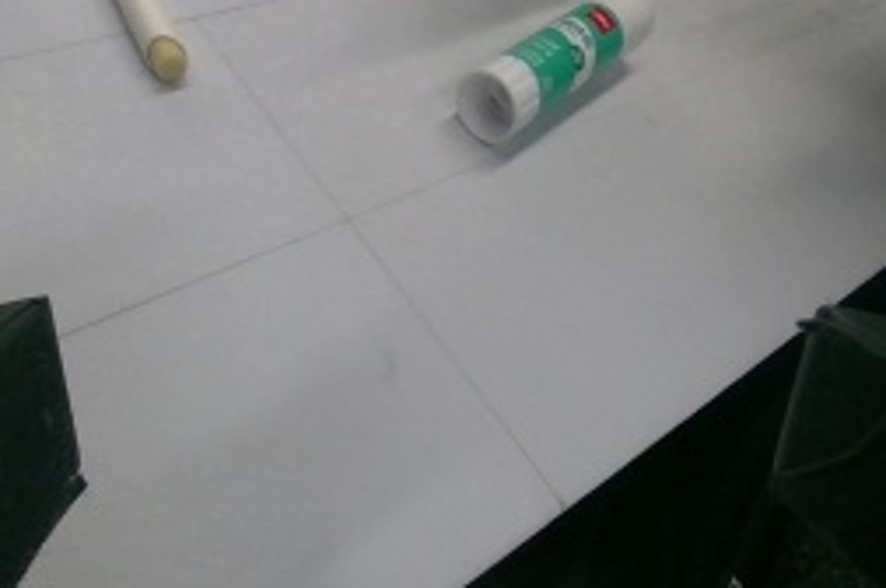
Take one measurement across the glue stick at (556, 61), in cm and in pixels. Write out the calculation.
True size ≈ 2.4 cm
Endpoints: (536, 32), (577, 89)
Size in the image = sqrt((577 - 536)^2 + (89 - 32)^2) = 70 px
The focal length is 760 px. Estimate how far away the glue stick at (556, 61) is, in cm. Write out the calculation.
Depth = focal length * true size / size in the image = 760 * 2.4 / 70 = 26.1 cm
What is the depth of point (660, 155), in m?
0.291
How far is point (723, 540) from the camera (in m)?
0.262
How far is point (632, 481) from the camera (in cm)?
23.6
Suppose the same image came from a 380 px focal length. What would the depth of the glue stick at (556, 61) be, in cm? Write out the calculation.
Depth = focal length * true size / size in the image = 380 * 2.4 / 70 = 13.0 cm
